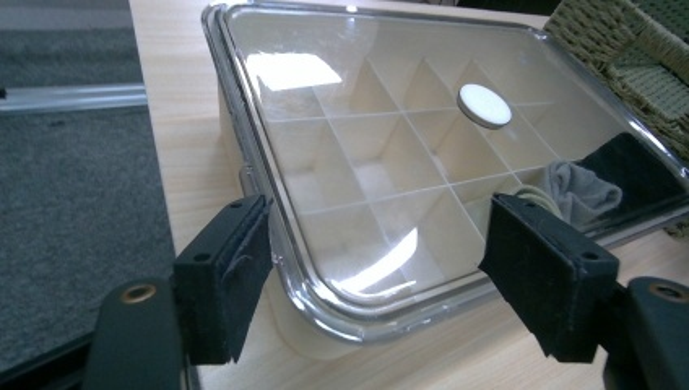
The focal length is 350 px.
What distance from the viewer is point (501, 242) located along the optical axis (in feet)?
0.301

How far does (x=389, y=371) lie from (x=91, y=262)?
0.828 meters

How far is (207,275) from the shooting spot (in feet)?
0.211

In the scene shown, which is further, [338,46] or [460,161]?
[460,161]

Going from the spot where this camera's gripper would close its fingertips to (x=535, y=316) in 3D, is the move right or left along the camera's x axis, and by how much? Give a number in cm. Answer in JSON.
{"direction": "right", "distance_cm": 3.3}

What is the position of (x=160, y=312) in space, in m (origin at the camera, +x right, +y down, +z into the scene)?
(-0.032, 0.020, 0.060)

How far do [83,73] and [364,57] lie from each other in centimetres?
115.6

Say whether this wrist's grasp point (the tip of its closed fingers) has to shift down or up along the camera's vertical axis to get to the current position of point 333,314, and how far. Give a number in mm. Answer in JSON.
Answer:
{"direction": "down", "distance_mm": 33}

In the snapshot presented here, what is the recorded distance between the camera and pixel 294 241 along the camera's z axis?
129 millimetres

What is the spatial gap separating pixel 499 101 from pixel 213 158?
19.0cm

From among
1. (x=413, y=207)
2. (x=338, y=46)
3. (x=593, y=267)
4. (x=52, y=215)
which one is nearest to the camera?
(x=593, y=267)

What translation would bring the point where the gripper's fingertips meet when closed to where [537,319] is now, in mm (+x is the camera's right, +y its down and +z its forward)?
(33, 20, -36)

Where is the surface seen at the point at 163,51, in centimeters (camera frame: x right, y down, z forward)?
(-14.8, -11.7, 28.5)

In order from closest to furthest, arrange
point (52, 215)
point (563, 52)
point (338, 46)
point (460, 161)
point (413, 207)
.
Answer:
point (413, 207) → point (338, 46) → point (460, 161) → point (563, 52) → point (52, 215)

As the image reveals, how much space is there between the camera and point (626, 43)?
341 millimetres

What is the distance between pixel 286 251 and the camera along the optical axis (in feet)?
0.420

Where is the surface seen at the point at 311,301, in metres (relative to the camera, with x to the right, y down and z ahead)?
(-0.012, 0.036, 0.120)

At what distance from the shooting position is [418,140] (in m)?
0.234

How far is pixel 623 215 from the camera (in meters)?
0.211

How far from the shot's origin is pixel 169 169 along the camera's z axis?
0.734 feet

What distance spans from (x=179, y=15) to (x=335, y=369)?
1.059 ft

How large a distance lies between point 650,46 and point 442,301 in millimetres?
363

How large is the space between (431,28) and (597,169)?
0.162 metres

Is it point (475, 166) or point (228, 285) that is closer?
point (228, 285)

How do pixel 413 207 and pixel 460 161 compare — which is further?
pixel 460 161

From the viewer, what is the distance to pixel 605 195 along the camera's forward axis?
221mm

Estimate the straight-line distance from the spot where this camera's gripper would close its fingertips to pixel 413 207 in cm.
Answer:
10.9
